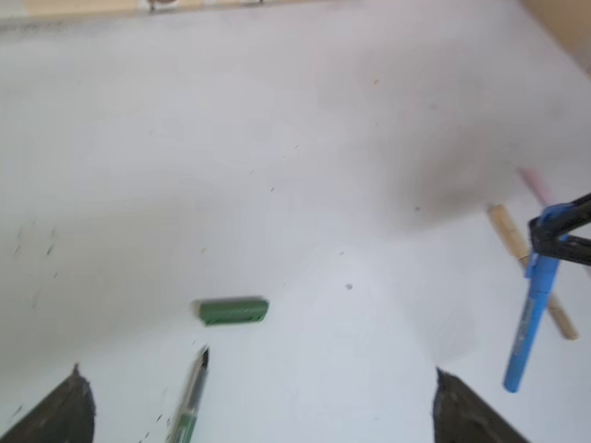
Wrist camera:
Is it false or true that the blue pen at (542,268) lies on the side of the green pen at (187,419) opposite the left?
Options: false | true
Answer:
true
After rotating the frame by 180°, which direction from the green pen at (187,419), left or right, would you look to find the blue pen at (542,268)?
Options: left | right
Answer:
left
